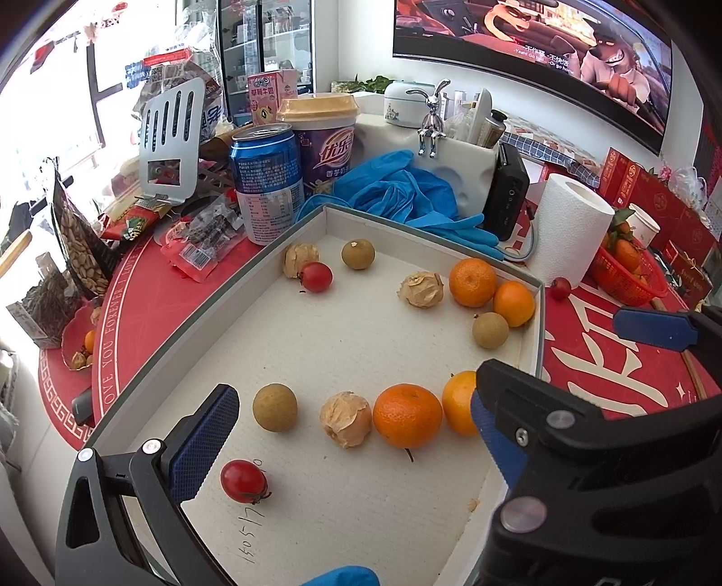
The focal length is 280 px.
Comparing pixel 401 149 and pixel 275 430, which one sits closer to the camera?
pixel 275 430

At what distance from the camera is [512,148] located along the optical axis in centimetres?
28.1

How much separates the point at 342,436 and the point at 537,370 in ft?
0.389

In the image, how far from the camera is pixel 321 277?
0.204m

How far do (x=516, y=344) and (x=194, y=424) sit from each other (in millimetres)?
208

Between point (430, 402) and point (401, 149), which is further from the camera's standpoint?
point (401, 149)

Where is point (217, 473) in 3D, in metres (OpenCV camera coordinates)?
(-0.077, 0.094, 0.122)

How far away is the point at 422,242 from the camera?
0.725 feet

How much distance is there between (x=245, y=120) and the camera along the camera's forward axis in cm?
179.4

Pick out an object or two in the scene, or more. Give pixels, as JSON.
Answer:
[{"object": "blue glove", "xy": [342, 577]}]

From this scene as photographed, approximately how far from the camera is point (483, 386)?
8.5 centimetres

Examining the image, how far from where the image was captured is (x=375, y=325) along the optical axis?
0.195 metres

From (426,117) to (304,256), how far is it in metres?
0.179

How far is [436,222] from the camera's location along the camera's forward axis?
8.82 inches

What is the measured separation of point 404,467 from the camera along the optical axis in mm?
131

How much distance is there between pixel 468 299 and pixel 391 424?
115 millimetres

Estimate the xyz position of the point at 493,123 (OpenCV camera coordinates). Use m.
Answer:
(0.132, -0.175, 0.196)

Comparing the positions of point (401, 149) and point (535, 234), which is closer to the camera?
point (535, 234)
